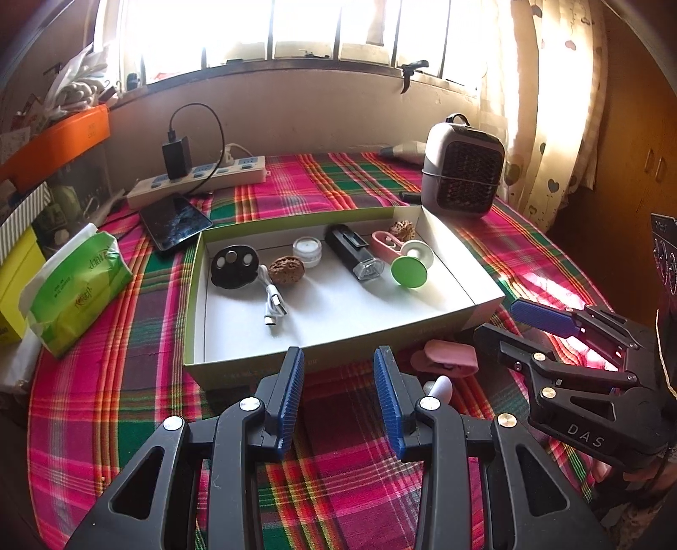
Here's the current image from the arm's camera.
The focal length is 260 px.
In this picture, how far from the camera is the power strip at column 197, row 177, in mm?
351 millimetres
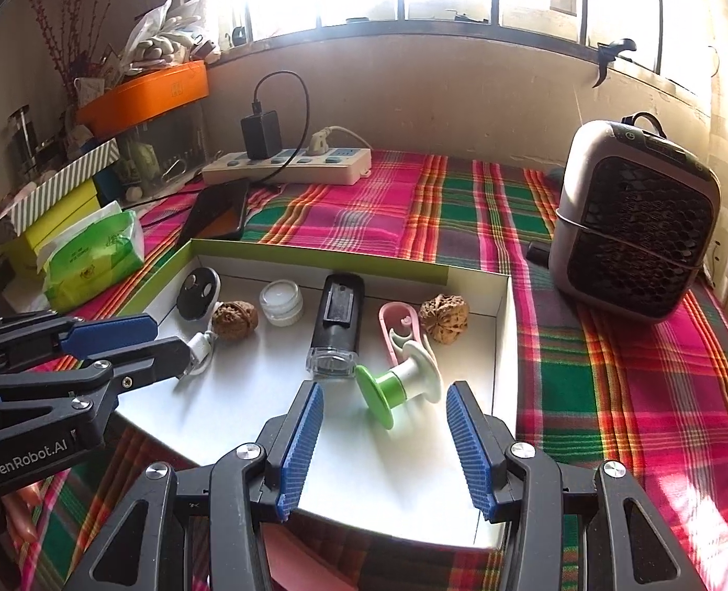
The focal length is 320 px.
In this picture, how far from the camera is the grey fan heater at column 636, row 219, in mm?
141 millimetres
